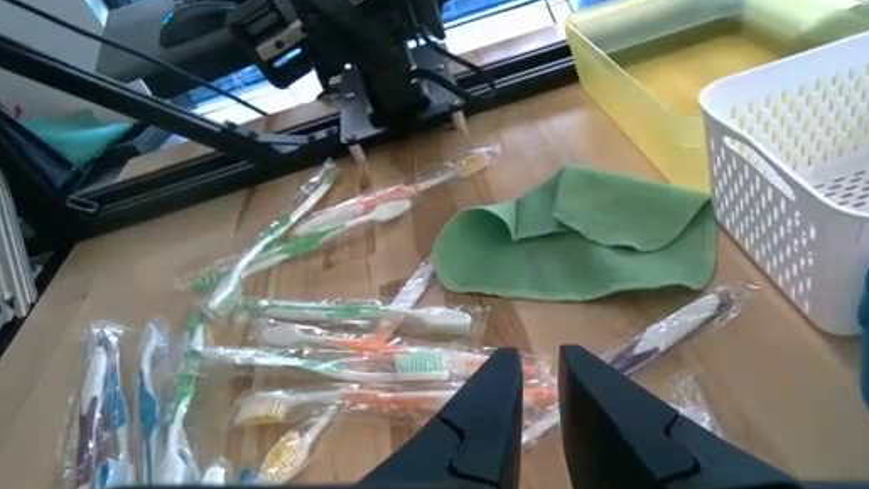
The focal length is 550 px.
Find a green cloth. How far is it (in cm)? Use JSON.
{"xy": [606, 235], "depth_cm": 35.4}
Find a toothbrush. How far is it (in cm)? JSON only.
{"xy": [223, 299], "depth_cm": 39.9}
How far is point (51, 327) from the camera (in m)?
0.441
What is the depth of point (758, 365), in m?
0.271
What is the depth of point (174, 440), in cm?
30.2
